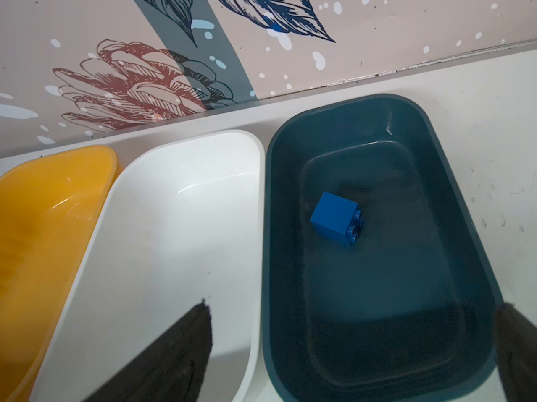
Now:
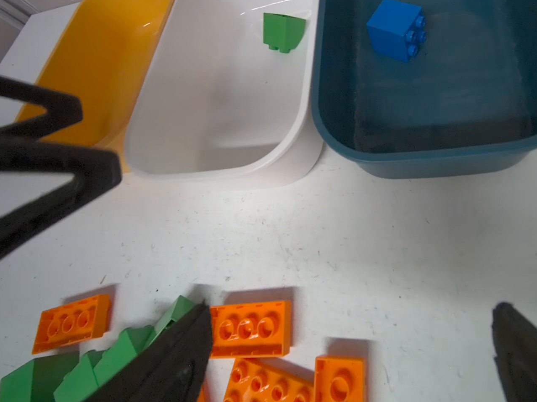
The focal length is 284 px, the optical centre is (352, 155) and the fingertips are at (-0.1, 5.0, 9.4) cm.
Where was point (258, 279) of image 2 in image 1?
out of view
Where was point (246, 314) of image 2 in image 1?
out of view
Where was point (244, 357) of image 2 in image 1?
out of view
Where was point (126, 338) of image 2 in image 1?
out of view
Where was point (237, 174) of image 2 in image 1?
out of view
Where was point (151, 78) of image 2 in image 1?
[76, 296]
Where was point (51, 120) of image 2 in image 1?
out of view
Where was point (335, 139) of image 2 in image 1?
[291, 394]
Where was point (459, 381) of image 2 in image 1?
out of view
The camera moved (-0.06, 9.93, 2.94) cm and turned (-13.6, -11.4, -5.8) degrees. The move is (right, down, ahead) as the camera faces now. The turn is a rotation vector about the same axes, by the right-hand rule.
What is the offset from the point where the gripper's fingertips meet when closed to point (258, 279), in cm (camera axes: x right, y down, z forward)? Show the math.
Match in image 1: out of view, so can't triangulate
Estimated depth ≈ 22.6 cm
Right of the camera ≈ -7.5 cm
Down from the camera ≈ 9.3 cm
Offset = (right, down, depth) - fingertips = (-7.5, 9.3, 22.6) - (-0.1, 5.0, 9.4) = (-7.4, 4.3, 13.2) cm
Would the fingertips close on that exact spot? no
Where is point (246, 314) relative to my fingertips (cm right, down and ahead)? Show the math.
Match in image 1: out of view, so can't triangulate
Estimated depth ≈ 20.9 cm
Right of the camera ≈ -7.9 cm
Down from the camera ≈ 11.1 cm
Offset = (right, down, depth) - fingertips = (-7.9, 11.1, 20.9) - (-0.1, 5.0, 9.4) = (-7.8, 6.1, 11.5) cm
Would the fingertips close on that exact spot? no
